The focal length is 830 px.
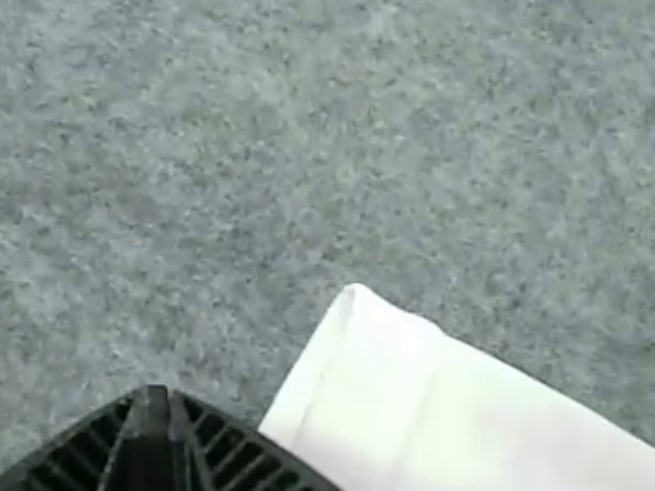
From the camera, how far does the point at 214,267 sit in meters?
0.15

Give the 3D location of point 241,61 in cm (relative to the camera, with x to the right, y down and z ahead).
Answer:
(-1.7, -3.7, 17.0)

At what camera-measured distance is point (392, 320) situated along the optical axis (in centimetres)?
15.8

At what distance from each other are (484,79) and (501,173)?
21mm

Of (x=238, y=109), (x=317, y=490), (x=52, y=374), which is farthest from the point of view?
(x=238, y=109)

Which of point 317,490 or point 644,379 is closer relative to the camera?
point 317,490

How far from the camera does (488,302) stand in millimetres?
166

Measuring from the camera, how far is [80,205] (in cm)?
15.3

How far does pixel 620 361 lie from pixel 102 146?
10.7cm

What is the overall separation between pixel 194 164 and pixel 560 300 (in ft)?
0.25

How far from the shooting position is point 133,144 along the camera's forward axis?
15.9 cm

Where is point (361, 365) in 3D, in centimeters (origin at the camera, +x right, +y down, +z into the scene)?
(0.6, 2.1, 15.1)

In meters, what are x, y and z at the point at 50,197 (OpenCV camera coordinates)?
(-0.052, -0.009, 0.153)

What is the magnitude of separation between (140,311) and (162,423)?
35mm

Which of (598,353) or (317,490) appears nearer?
(317,490)

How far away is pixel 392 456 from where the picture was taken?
0.15 metres

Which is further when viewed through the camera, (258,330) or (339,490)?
(258,330)

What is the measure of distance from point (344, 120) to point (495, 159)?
31mm

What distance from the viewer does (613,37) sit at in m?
0.19

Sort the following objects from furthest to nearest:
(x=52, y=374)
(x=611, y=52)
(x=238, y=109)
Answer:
(x=611, y=52), (x=238, y=109), (x=52, y=374)

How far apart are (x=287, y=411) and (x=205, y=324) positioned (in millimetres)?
22

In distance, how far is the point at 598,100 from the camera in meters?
0.19

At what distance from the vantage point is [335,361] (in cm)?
15.2
